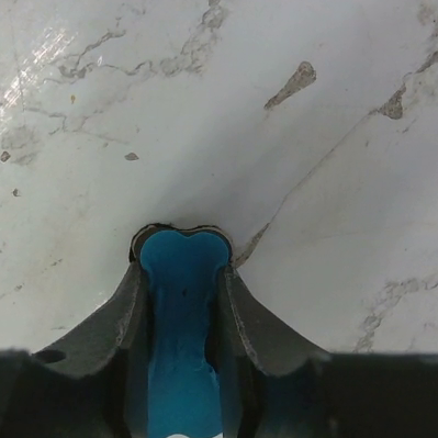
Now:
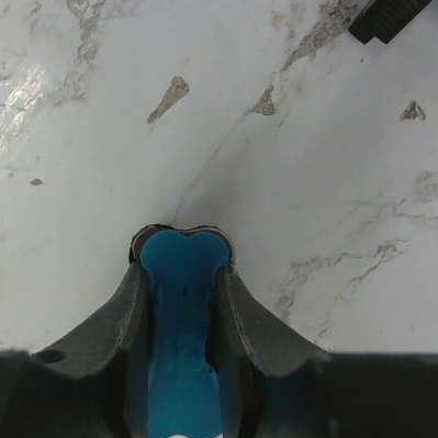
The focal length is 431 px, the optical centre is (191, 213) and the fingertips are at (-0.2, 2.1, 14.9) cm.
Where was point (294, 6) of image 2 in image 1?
out of view
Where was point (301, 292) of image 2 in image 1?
[390, 314]
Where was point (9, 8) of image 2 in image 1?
out of view
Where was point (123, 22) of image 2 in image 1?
out of view
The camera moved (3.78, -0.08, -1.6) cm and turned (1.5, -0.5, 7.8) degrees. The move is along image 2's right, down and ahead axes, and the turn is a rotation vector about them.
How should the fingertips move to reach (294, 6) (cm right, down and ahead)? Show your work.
Match in image 1: out of view, so can't triangulate
Depth by eye ≈ 15.9 cm
Right of the camera = (x − centre x) × depth / focal length = (294 − 191) × 15.9 / 431 = 3.8 cm
Down from the camera = (y − centre y) × depth / focal length = (6 − 213) × 15.9 / 431 = -7.6 cm
From the fingertips = (right, down, depth) − fingertips = (3.8, -7.6, 15.9) − (-0.2, 2.1, 14.9) = (4.0, -9.7, 1.0) cm
Between the fingers? no
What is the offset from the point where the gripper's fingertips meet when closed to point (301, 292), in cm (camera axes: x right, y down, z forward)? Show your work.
Match in image 1: (390, 314)
Lens distortion: small
Without the rotation = (390, 314) rotated by (-1.5, 0.5, -7.8) degrees = (408, 298)
Shift in x = 408 − 301 = 107 px
Pixels from centre = 408 − 191 = 217 px
Depth = (focal length × move right − pixels from centre × move ahead) / shift = (431 × 3.78 − 217 × (-1.6)) / 107 = (1629.18 − (-347.2)) / 107 = 1976.38 / 107 = 18.5 cm
Right of the camera = (x − centre x) × depth / focal length = (301 − 191) × 18.5 / 431 = 4.7 cm
Down from the camera = (y − centre y) × depth / focal length = (292 − 213) × 18.5 / 431 = 3.4 cm
From the fingertips = (right, down, depth) − fingertips = (4.7, 3.4, 18.5) − (-0.2, 2.1, 14.9) = (4.9, 1.3, 3.6) cm
Between the fingers? no
